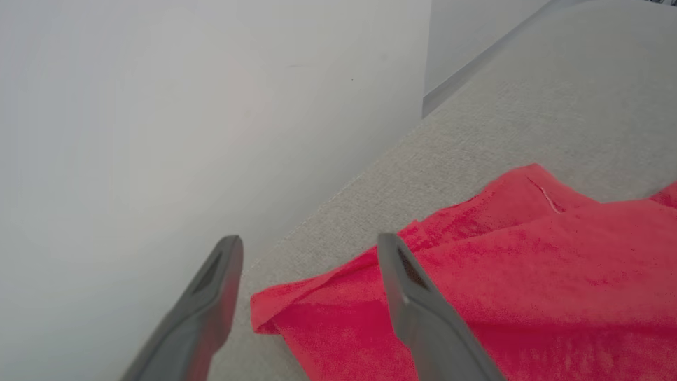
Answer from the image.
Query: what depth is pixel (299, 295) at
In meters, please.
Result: I'd say 0.216 meters.
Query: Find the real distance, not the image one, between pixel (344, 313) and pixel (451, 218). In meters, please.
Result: ~0.102 meters
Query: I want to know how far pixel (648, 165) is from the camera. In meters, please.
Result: About 0.255 meters.
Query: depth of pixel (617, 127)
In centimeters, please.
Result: Somewhere near 28.6 centimeters.
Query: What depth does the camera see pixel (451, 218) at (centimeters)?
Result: Somewhere near 25.0 centimeters.
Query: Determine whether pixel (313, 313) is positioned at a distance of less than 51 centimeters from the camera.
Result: Yep.
